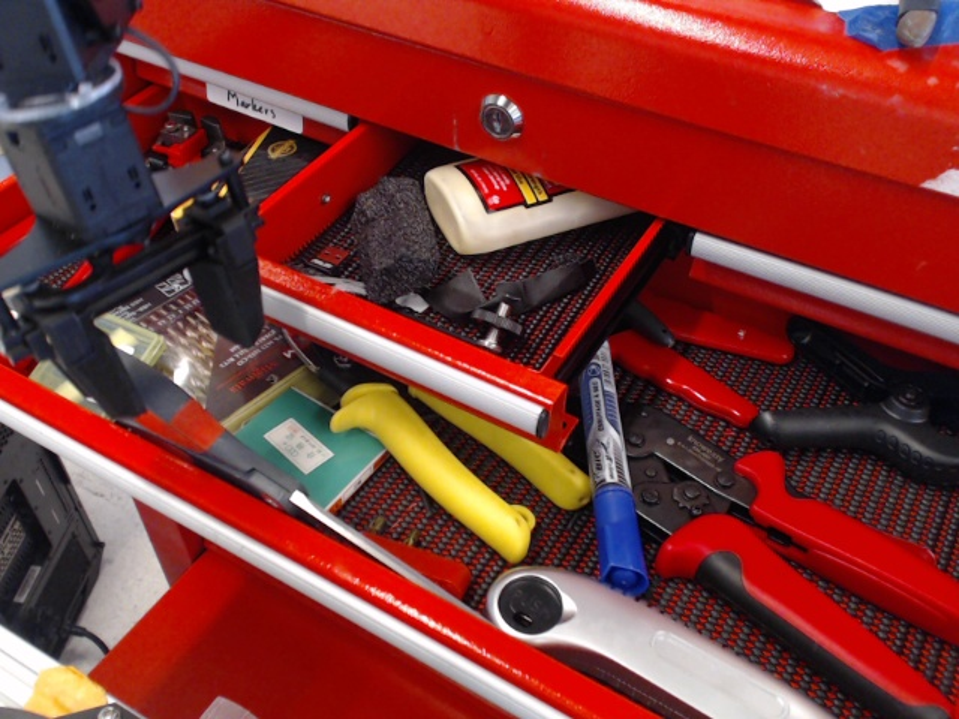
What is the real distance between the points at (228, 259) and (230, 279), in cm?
0.8
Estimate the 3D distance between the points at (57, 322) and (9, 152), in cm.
6.1
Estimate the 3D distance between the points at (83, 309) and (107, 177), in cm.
4.3
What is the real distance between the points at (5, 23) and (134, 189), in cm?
6.0
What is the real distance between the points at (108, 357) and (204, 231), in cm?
5.6
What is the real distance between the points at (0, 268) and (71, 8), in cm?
8.3
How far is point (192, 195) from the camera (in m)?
0.315
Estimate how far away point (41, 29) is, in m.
0.259
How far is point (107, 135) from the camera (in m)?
0.284
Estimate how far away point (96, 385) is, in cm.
30.6
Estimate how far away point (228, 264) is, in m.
0.328
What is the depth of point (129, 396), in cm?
31.7
